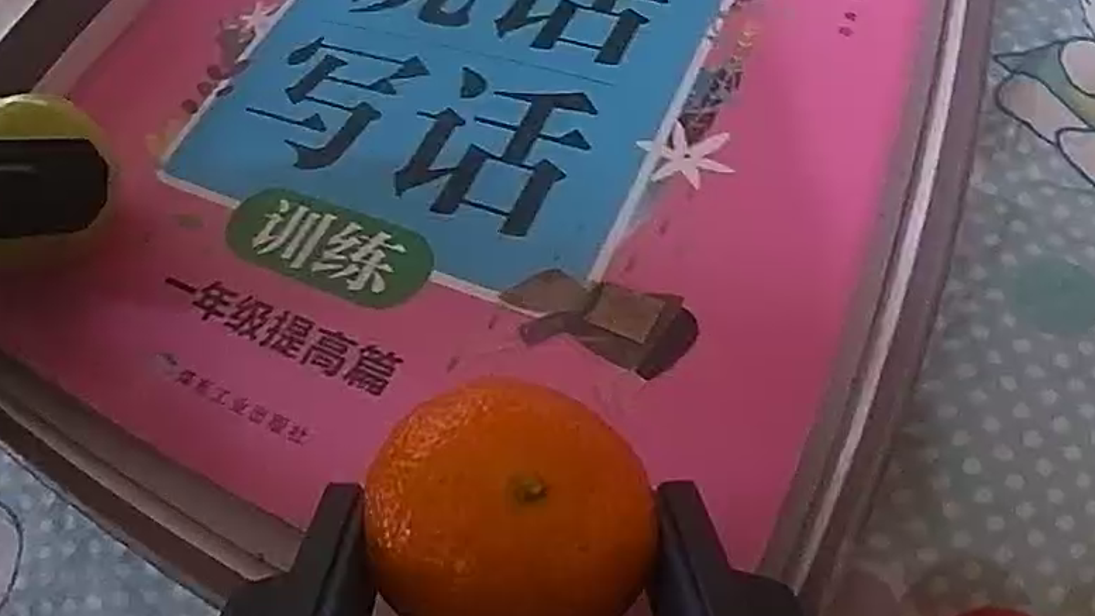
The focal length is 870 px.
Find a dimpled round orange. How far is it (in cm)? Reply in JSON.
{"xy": [510, 518], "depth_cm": 10.1}
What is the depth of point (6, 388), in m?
0.174
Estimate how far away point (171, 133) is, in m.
0.207
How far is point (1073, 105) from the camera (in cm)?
17.7
